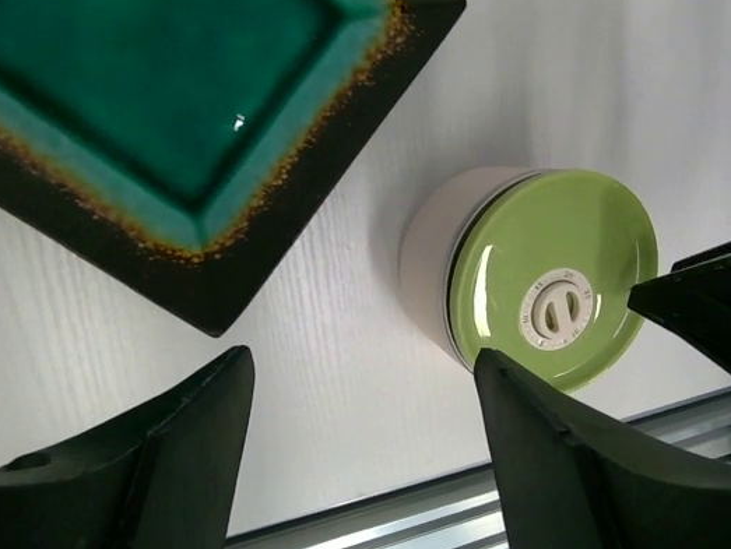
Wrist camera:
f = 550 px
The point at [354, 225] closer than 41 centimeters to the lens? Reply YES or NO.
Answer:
YES
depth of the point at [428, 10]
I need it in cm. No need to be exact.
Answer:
27
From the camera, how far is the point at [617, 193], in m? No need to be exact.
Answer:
0.26
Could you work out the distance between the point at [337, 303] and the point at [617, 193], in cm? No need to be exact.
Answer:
16
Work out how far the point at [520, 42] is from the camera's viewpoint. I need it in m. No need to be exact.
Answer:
0.31
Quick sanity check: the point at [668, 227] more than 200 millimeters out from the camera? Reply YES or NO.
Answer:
YES
